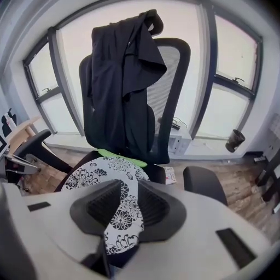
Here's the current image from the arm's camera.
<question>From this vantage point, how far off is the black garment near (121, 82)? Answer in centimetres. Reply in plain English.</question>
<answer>Somewhere near 25.7cm.</answer>
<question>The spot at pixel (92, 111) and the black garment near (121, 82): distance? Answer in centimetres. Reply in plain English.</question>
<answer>Around 19.7cm, point to point.</answer>
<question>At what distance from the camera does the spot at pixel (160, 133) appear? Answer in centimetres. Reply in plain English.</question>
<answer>That's 30.2cm.</answer>
